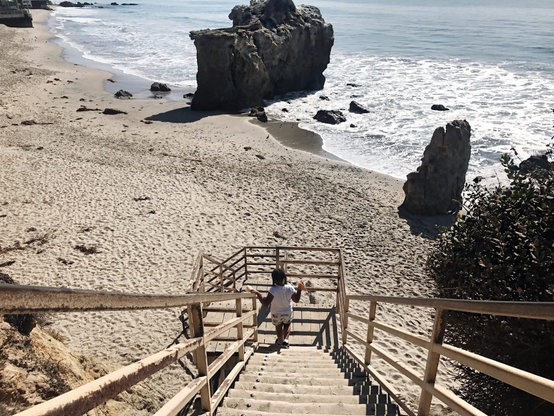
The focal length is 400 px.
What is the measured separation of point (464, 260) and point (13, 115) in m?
24.8

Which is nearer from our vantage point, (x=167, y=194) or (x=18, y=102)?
(x=167, y=194)

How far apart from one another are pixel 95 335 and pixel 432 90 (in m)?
35.2

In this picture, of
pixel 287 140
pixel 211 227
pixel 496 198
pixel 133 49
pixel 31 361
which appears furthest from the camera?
pixel 133 49

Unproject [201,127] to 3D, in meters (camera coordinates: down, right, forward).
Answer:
(-4.85, -4.55, 24.06)

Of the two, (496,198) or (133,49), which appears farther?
(133,49)

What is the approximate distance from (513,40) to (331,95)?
43880mm

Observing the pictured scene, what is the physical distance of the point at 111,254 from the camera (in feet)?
36.0

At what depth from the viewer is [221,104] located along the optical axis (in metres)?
28.0

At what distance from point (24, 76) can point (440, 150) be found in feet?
104

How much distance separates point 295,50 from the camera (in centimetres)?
3319

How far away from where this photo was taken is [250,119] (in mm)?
26281

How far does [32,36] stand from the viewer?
51469mm

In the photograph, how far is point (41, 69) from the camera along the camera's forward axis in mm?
34438

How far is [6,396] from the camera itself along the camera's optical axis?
336cm

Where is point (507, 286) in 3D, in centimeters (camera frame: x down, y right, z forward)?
(75, 222, 385)

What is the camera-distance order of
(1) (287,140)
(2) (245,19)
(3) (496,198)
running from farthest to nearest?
1. (2) (245,19)
2. (1) (287,140)
3. (3) (496,198)

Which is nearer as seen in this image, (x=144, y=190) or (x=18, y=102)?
(x=144, y=190)

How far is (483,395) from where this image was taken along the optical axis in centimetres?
429

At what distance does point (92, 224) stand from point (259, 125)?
48.5 ft

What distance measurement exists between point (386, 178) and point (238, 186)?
23.3 feet

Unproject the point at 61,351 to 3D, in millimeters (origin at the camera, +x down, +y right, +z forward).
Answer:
(1800, -2696, 5000)

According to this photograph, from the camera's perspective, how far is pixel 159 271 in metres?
10.4
